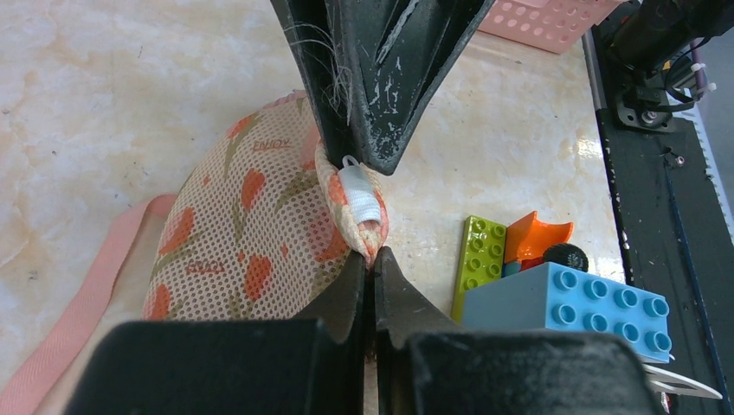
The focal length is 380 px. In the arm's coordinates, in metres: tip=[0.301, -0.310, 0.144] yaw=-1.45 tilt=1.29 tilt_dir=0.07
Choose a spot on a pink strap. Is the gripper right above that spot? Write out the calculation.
Pink strap: pixel (41, 369)
Spot straight below the gripper: (373, 256)
Error right in the picture ≈ -0.175 m
Error up in the picture ≈ -0.042 m
Picture right, in the arm's axes = (cos(yaw), sin(yaw)) = (cos(-1.45), sin(-1.45)) = (0.121, -0.993)
Picture up, in the arm's axes = (-sin(yaw), cos(yaw)) = (0.993, 0.121)
Move = error right * picture right + error up * picture up = -0.175 * (0.121, -0.993) + (-0.042) * (0.993, 0.121) = (-0.063, 0.169) m
New position = tip + move = (0.301, -0.310) + (-0.063, 0.169) = (0.238, -0.141) m
Length of the move = sqrt((-0.063)^2 + 0.169^2) = 0.180 m
Lined up (within 0.02 m)? 0.180 >= 0.02, so no
